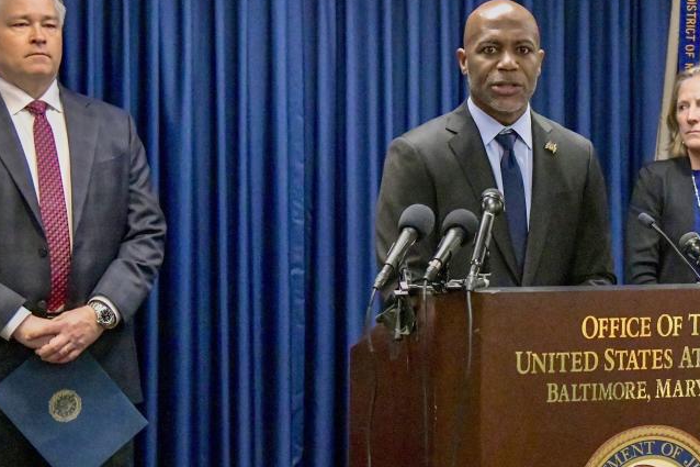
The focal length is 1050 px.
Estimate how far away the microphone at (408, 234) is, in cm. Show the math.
Opposite edges: (417, 203), (381, 291)
Actual size across the view: about 15.8 cm
Size in the image = sqrt((417 - 381)^2 + (291 - 203)^2) = 95 px
Distance = focal length * actual size / size in the image = 1050 * 15.8 / 95 = 174.6 cm
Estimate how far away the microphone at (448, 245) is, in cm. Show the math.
Opposite edges: (463, 208), (433, 285)
Actual size across the view: about 13.6 cm
Size in the image = sqrt((463 - 433)^2 + (285 - 208)^2) = 83 px
Distance = focal length * actual size / size in the image = 1050 * 13.6 / 83 = 172.0 cm
